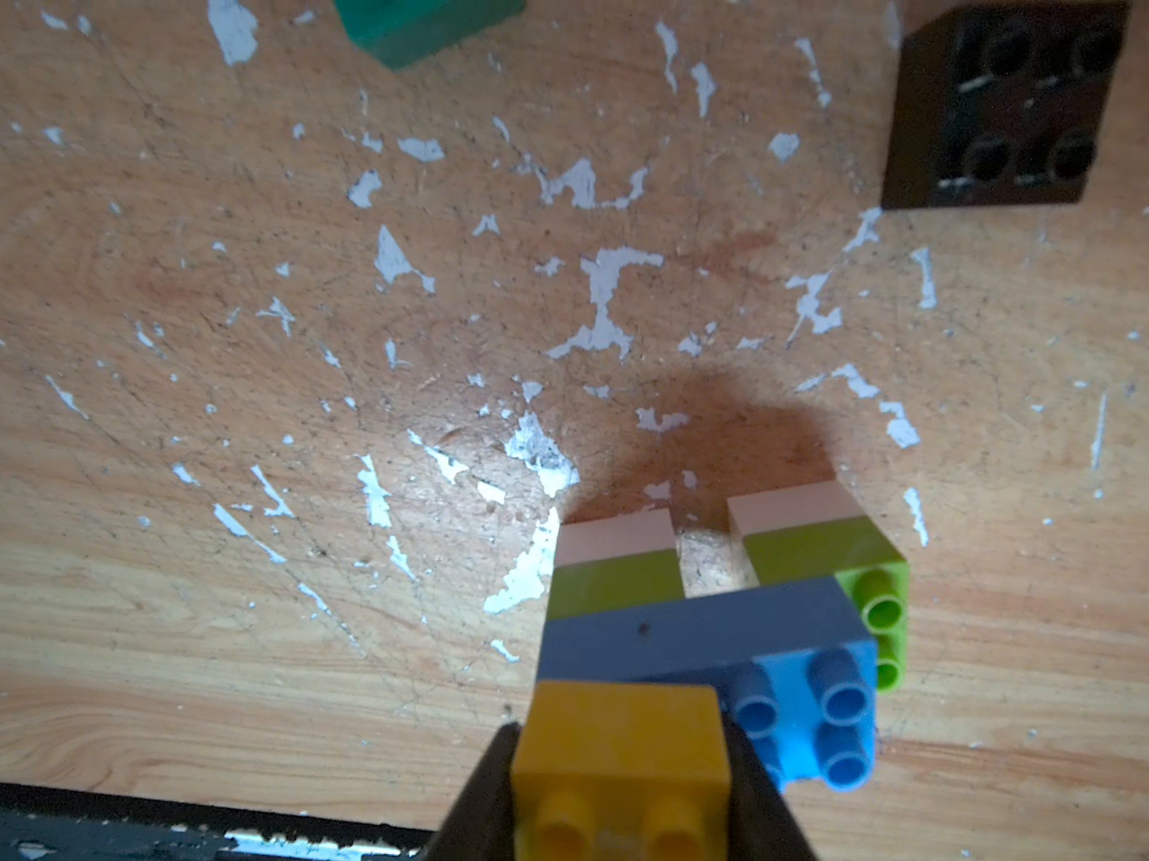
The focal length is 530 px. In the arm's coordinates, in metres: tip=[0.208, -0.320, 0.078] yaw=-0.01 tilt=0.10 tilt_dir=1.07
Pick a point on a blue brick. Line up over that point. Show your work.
Blue brick: pixel (778, 646)
Going straight down, the gripper lands at: (614, 749)
Error right in the picture ≈ 0.031 m
Error up in the picture ≈ 0.014 m
Picture right, in the arm's axes = (cos(yaw), sin(yaw)) = (cos(-0.01), sin(-0.01)) = (1.000, -0.010)
Picture up, in the arm's axes = (-sin(yaw), cos(yaw)) = (0.010, 1.000)
Move = error right * picture right + error up * picture up = 0.031 * (1.000, -0.010) + 0.014 * (0.010, 1.000) = (0.031, 0.014) m
New position = tip + move = (0.208, -0.320) + (0.031, 0.014) = (0.239, -0.306) m
Length of the move = sqrt(0.031^2 + 0.014^2) = 0.034 m
Lined up before moving (within 0.02 m)? 0.034 >= 0.02, so no
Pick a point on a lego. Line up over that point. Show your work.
Lego: pixel (622, 753)
Going straight down, the gripper lands at: (614, 749)
Error right in the picture ≈ 0.001 m
Error up in the picture ≈ 0.017 m
Picture right, in the arm's axes = (cos(yaw), sin(yaw)) = (cos(-0.01), sin(-0.01)) = (1.000, -0.010)
Picture up, in the arm's axes = (-sin(yaw), cos(yaw)) = (0.010, 1.000)
Move = error right * picture right + error up * picture up = 0.001 * (1.000, -0.010) + 0.017 * (0.010, 1.000) = (0.001, 0.017) m
New position = tip + move = (0.208, -0.320) + (0.001, 0.017) = (0.209, -0.303) m
Length of the move = sqrt(0.001^2 + 0.017^2) = 0.017 m
Lined up before moving (within 0.02 m)? 0.017 < 0.02, so yes
